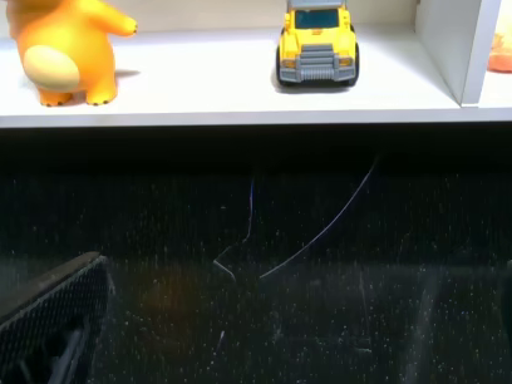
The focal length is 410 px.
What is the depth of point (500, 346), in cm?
23.7
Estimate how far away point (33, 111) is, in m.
0.33
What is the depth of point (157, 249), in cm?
31.7
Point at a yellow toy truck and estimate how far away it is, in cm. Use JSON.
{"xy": [318, 49], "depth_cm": 30.7}
